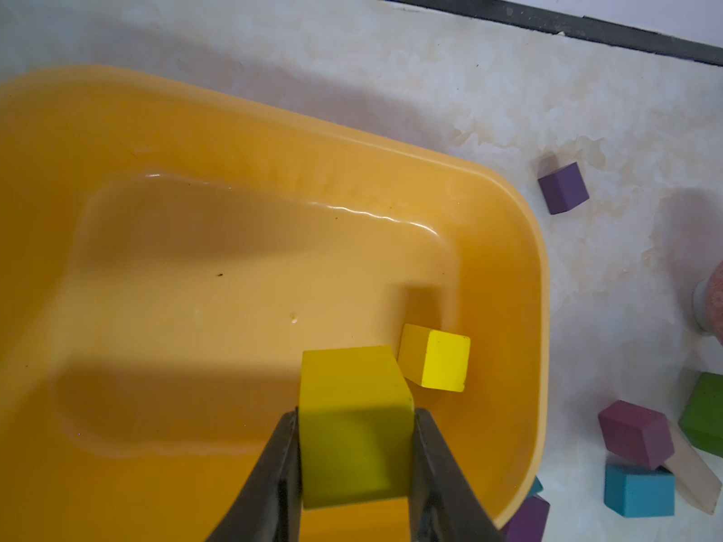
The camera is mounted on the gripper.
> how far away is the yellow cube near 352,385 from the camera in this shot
~88mm
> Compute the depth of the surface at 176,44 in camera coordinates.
~167mm
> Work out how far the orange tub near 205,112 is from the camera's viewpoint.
~113mm
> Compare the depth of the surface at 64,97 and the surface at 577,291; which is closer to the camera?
the surface at 64,97
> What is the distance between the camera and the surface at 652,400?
~286mm
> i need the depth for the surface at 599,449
~260mm
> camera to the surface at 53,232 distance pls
~128mm
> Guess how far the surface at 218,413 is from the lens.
~162mm
